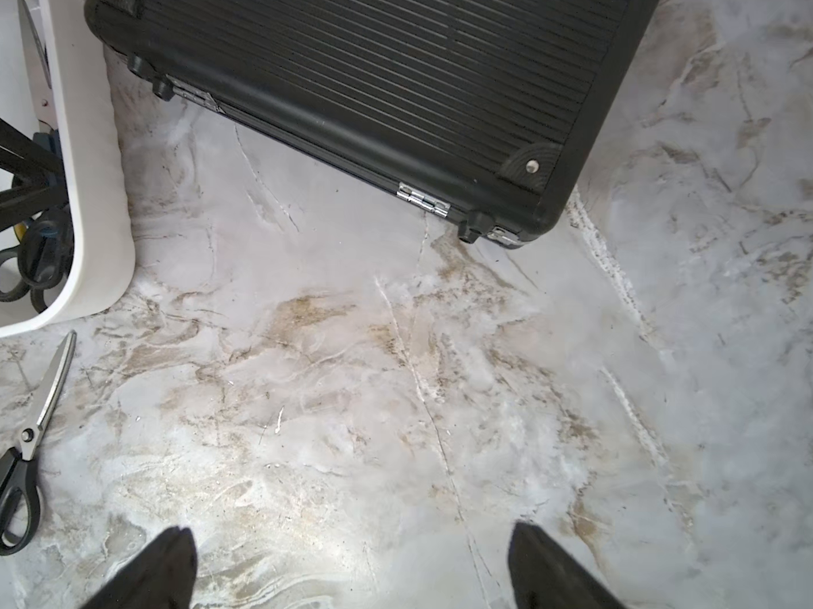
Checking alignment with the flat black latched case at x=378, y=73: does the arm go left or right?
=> right
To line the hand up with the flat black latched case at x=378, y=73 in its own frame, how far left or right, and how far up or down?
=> 11mm to the right; 108mm up
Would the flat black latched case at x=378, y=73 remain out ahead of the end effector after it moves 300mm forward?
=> no
